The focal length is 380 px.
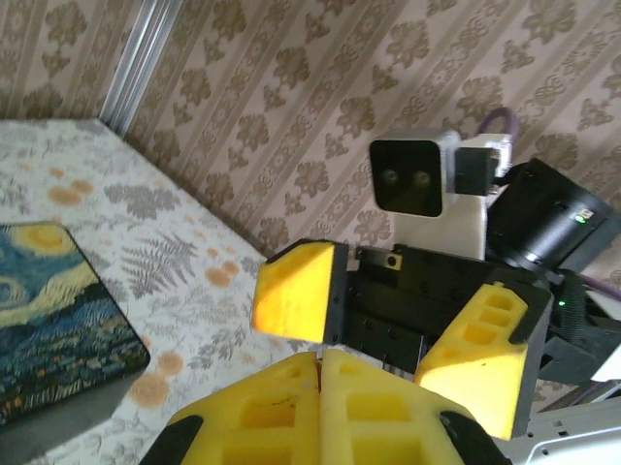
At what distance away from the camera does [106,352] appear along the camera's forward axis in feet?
0.97

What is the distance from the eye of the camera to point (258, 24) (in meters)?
0.64

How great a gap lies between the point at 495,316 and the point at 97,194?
0.58 metres

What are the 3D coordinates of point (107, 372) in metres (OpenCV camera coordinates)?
(-0.157, 0.106, 0.285)

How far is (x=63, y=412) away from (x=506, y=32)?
0.69 meters

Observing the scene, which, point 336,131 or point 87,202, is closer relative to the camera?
point 87,202

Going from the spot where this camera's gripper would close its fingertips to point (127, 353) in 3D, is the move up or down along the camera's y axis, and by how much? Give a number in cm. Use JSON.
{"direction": "down", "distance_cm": 6.4}

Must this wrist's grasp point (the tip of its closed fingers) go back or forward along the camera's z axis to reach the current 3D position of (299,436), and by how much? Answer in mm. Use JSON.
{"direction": "back", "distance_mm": 36}

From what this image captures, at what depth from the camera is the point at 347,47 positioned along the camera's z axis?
2.015 feet

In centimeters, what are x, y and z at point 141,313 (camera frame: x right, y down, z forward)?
(-20.6, 9.6, 44.9)

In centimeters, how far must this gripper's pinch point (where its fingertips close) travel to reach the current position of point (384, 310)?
12.7

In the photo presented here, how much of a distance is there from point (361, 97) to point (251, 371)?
0.46 m

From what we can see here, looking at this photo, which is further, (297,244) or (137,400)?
(137,400)

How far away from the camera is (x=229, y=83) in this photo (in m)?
0.69

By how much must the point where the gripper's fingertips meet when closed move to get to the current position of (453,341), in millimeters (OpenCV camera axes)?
(47, 3, 37)

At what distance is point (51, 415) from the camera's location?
250 mm

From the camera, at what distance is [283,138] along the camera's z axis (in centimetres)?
68.6

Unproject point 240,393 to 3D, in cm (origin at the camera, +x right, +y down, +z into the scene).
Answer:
(-1.4, 3.0, 7.1)

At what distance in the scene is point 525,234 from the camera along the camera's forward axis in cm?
23.1

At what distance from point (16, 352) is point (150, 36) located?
62.2cm

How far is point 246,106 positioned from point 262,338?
0.41 m

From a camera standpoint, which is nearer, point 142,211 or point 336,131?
point 142,211

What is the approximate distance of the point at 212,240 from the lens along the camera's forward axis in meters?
0.65

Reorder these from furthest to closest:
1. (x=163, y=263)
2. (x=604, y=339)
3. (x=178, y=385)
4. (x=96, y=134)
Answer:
(x=96, y=134), (x=163, y=263), (x=178, y=385), (x=604, y=339)

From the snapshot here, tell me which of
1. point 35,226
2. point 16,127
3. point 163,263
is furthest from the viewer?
point 16,127

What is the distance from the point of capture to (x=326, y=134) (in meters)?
0.66

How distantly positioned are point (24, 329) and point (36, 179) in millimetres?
326
